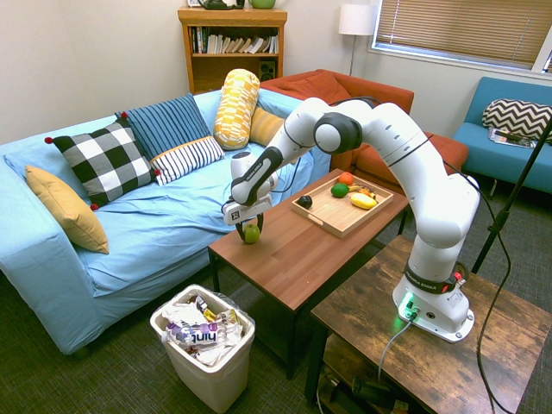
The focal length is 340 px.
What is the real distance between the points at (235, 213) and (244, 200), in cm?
17.8
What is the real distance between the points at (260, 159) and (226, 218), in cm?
32.9
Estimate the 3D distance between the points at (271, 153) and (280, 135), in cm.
5.8
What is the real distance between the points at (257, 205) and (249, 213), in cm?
4.2
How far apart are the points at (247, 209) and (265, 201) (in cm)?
8.1
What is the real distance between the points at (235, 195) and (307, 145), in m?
0.293
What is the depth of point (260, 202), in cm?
130.3
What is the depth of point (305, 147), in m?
0.972
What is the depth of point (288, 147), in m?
0.973
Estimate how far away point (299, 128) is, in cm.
93.2
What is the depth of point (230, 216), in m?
1.249
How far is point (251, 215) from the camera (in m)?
1.301
